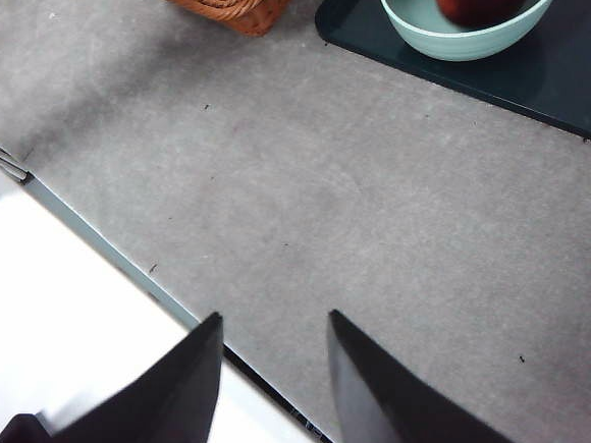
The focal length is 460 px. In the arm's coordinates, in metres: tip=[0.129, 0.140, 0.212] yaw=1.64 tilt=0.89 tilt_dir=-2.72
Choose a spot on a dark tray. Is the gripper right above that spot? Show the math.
Dark tray: at (540, 77)
Going straight down, the gripper lands at: (393, 392)
Gap right in the image ≈ 0.124 m
Gap up in the image ≈ 0.204 m
Image right, in the arm's axes = (cos(yaw), sin(yaw)) = (cos(1.64), sin(1.64)) = (-0.069, 0.998)
Image up, in the arm's axes = (-sin(yaw), cos(yaw)) = (-0.998, -0.069)
Move = gap right · image right + gap up · image up = 0.124 · (-0.069, 0.998) + 0.204 · (-0.998, -0.069) = (-0.212, 0.110) m
New position = tip + move = (0.129, 0.140) + (-0.212, 0.110) = (-0.083, 0.250) m
Length of the move = √((-0.212)² + 0.110²) = 0.239 m
Lined up (within 0.02 m)? 0.239 ≥ 0.02, so no
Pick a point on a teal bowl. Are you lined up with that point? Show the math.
Teal bowl: at (413, 11)
Going straight down, the gripper lands at: (393, 392)
Gap right in the image ≈ 0.049 m
Gap up in the image ≈ 0.275 m
Image right, in the arm's axes = (cos(yaw), sin(yaw)) = (cos(1.64), sin(1.64)) = (-0.069, 0.998)
Image up, in the arm's axes = (-sin(yaw), cos(yaw)) = (-0.998, -0.069)
Move = gap right · image right + gap up · image up = 0.049 · (-0.069, 0.998) + 0.275 · (-0.998, -0.069) = (-0.278, 0.030) m
New position = tip + move = (0.129, 0.140) + (-0.278, 0.030) = (-0.149, 0.170) m
Length of the move = √((-0.278)² + 0.030²) = 0.280 m
Lined up (within 0.02 m)? 0.280 ≥ 0.02, so no
